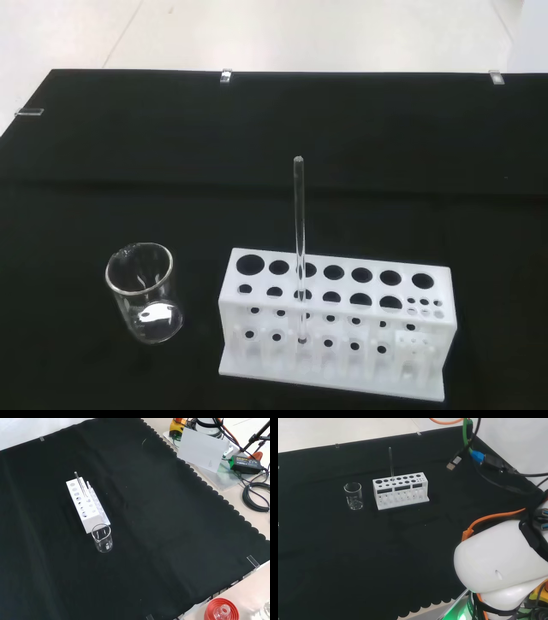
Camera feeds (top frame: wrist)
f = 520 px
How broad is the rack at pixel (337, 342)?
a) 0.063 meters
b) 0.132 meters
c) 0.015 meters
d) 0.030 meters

b

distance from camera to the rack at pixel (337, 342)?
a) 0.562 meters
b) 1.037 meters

a

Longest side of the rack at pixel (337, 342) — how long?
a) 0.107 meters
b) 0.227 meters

b

